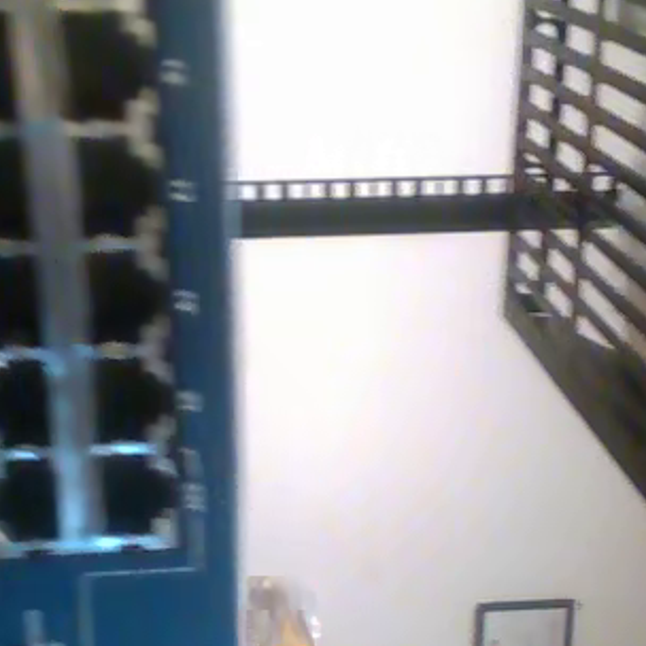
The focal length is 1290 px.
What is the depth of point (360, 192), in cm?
93.1
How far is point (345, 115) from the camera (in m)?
2.832
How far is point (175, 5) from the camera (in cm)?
15.0
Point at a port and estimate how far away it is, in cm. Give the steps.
Pixel: (128, 300)
Endpoints: (125, 251), (131, 342)
Span in the image = sqrt((131 - 125)^2 + (342 - 251)^2) = 91 px
Physical span ≈ 1.2 cm
Depth = focal length * physical span / span in the image = 1290 * 1.2 / 91 = 17.0 cm
